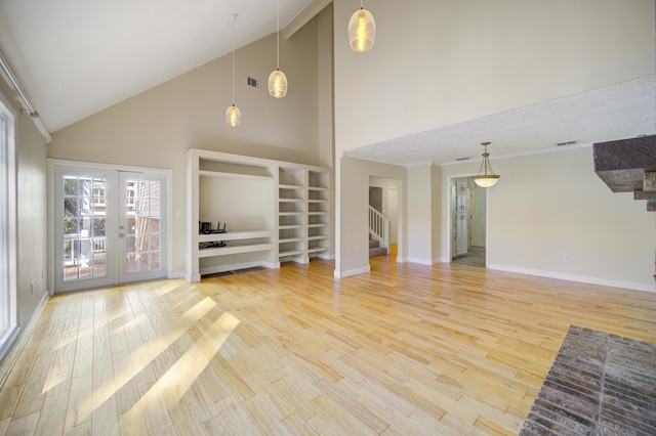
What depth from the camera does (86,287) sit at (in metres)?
4.59

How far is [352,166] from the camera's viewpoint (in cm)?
567

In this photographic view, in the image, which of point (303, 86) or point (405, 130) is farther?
point (303, 86)

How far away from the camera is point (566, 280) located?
5133 millimetres

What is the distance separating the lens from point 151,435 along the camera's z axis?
1.61m

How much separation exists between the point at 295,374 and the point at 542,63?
3963 millimetres

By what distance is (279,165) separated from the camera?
20.9 ft

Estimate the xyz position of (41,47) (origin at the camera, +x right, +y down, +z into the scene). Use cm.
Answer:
(-230, -137, 221)

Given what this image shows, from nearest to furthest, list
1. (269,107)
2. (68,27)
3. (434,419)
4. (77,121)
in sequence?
1. (434,419)
2. (68,27)
3. (77,121)
4. (269,107)

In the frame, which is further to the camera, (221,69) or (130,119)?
(221,69)

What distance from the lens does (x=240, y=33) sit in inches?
200

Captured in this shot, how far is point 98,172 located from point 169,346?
11.9ft

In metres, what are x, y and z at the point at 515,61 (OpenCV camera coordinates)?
(2.14, -1.79, 3.13)

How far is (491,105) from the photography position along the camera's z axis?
3.30m

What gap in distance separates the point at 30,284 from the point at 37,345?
954 millimetres

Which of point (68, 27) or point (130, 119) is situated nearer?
point (68, 27)

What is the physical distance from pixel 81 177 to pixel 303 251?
4481mm

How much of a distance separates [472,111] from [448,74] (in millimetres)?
652

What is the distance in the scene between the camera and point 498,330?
3066mm

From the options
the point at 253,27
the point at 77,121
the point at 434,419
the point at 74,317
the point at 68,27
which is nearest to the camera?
the point at 434,419

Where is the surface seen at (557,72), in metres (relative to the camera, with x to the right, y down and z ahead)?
(2.38, -1.52, 2.85)

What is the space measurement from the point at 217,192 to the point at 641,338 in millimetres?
6648

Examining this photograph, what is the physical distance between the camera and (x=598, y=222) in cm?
488
